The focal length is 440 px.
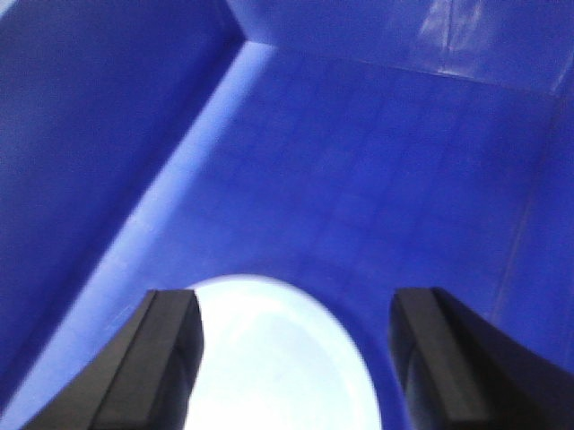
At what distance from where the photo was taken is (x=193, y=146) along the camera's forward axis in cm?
42.5

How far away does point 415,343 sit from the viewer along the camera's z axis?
0.091 m

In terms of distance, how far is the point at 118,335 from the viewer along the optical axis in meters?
0.094

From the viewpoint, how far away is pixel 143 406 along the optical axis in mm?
75

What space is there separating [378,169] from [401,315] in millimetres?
278

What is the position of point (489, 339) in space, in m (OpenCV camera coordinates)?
(0.038, 0.026, 0.084)

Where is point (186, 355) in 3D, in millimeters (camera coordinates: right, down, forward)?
(-22, 35, 101)

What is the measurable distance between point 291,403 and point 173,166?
235mm

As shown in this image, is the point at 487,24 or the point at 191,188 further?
the point at 191,188

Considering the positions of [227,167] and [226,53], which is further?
[226,53]

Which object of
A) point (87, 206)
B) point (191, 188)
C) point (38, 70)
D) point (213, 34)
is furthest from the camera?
point (213, 34)

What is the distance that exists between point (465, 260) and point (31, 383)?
0.336 metres

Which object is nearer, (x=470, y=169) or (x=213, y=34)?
(x=470, y=169)

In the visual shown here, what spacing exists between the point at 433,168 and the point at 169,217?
23.0 centimetres

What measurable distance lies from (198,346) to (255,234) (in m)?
0.258

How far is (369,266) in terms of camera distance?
0.329 m

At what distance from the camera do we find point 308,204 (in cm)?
37.2

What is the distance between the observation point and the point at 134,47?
1.219 feet

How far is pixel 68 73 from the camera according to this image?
0.327 meters

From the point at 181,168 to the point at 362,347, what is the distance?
0.229 meters

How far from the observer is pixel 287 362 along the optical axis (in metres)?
0.305

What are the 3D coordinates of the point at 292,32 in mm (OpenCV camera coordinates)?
(6, -164, 434)

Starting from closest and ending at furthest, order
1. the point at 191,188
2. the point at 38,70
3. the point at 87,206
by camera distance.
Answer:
the point at 38,70, the point at 87,206, the point at 191,188
